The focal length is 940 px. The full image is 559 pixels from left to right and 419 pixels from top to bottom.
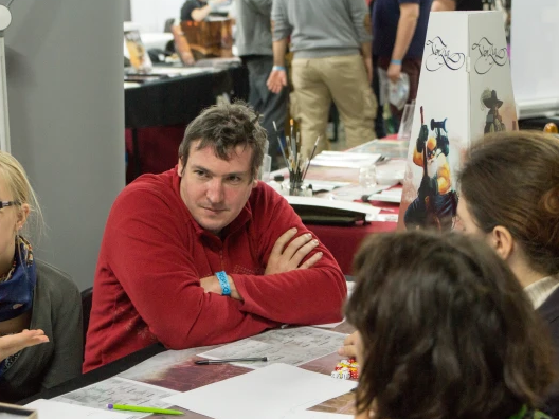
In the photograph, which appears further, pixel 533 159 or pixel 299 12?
pixel 299 12

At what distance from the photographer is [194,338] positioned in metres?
2.11

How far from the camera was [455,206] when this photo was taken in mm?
2381

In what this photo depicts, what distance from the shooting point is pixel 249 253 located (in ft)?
8.07

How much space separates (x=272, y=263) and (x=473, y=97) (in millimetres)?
653

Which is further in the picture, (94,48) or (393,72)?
(393,72)

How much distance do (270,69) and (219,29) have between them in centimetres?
82

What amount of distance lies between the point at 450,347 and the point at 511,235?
0.60 meters

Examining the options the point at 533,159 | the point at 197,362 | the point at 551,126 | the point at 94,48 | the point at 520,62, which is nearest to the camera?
the point at 533,159

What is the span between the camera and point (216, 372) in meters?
1.95

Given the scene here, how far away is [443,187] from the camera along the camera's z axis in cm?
240

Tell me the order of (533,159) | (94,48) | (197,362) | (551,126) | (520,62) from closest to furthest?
(533,159)
(197,362)
(94,48)
(551,126)
(520,62)

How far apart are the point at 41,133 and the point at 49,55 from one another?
0.23m

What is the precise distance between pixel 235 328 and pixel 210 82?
498cm

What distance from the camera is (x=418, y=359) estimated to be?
1083mm

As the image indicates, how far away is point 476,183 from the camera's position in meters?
1.68

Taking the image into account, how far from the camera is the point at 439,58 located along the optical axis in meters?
2.36

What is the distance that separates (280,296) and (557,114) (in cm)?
348

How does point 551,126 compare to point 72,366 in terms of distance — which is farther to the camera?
point 551,126

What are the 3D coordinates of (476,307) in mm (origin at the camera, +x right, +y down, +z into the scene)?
(228, 113, 1094)

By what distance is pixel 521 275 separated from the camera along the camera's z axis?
64.5 inches

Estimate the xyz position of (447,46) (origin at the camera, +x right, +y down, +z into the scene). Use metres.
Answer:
(0.42, -0.41, 2.36)

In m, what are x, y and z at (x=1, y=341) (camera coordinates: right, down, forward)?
(-0.51, 0.24, 1.71)
